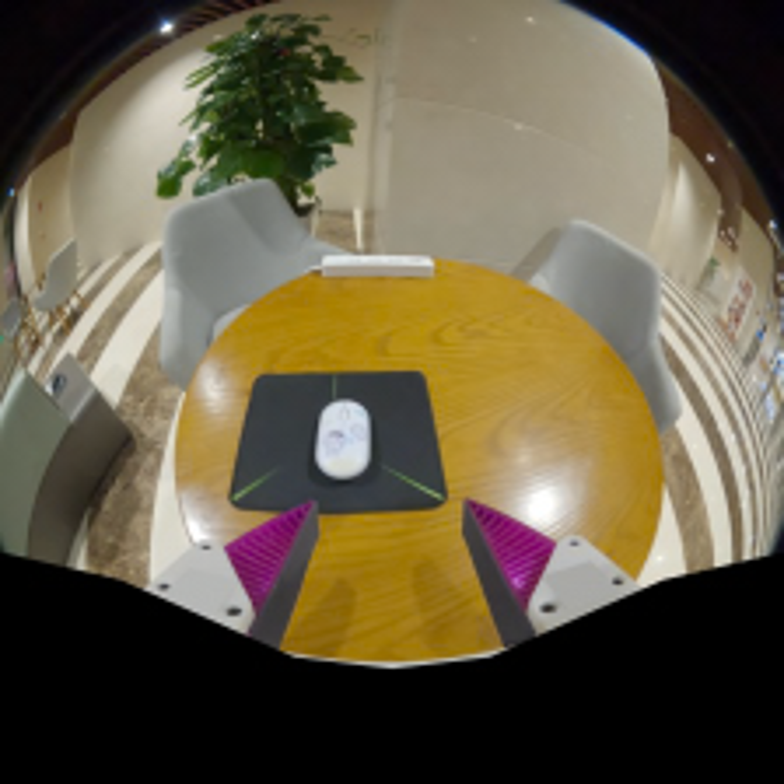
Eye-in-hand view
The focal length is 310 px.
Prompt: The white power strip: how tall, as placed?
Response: I'd say 2.9 cm.

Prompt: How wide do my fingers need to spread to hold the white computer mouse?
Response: Around 5.5 cm across.

